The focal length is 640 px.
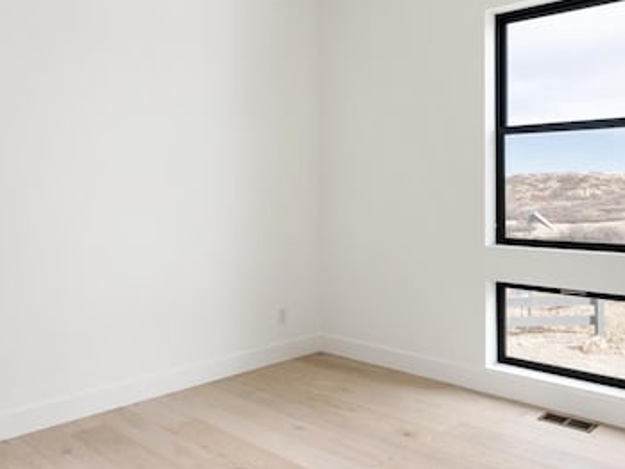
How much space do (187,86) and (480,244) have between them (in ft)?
6.87

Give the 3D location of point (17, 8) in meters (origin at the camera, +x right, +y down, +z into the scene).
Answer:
(-1.51, -1.17, 3.25)

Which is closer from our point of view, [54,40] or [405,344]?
[54,40]

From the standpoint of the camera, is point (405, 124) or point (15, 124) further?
point (405, 124)

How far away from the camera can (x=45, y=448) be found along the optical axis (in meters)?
3.23

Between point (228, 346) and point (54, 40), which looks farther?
point (228, 346)

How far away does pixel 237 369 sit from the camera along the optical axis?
439 centimetres

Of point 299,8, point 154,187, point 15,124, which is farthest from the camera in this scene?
point 299,8

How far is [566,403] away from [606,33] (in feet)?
6.87

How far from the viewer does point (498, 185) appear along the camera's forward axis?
393 centimetres

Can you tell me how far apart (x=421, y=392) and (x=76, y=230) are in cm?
224

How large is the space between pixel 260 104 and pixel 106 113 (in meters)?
1.17

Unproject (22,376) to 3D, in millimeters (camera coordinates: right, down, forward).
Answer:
(-1484, 721, 3409)

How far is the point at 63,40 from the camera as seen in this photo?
135 inches

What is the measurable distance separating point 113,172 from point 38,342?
99cm

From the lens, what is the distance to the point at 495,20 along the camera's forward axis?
3.84 metres

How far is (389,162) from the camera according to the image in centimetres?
439

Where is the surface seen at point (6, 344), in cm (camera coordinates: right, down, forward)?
(-154, 55, 334)

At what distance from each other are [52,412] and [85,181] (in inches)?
48.7

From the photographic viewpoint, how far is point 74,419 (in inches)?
141

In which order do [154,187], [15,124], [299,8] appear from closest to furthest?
[15,124] < [154,187] < [299,8]

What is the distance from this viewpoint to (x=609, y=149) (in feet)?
11.4

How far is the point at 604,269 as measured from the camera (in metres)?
3.42
